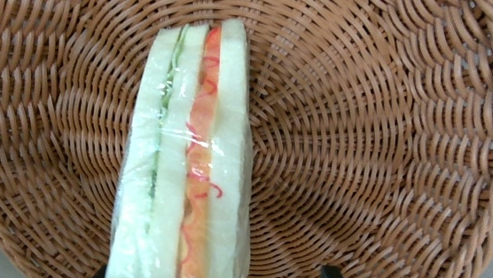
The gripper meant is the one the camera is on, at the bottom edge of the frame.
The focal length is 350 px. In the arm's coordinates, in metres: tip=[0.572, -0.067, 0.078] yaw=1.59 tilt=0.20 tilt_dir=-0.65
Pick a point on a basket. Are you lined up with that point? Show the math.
Basket: pixel (391, 50)
Going straight down, the gripper lands at: (223, 271)
Offset right in the image ≈ 0.082 m
Offset up in the image ≈ 0.098 m
Image right, in the arm's axes = (cos(yaw), sin(yaw)) = (cos(1.59), sin(1.59)) = (-0.019, 1.000)
Image up, in the arm's axes = (-sin(yaw), cos(yaw)) = (-1.000, -0.019)
Move = offset right · image right + offset up · image up = 0.082 · (-0.019, 1.000) + 0.098 · (-1.000, -0.019) = (-0.100, 0.080) m
New position = tip + move = (0.572, -0.067) + (-0.100, 0.080) = (0.472, 0.013) m
Distance to move = √((-0.100)² + 0.080²) = 0.128 m
Lined up (within 0.02 m)? 0.128 ≥ 0.02, so no
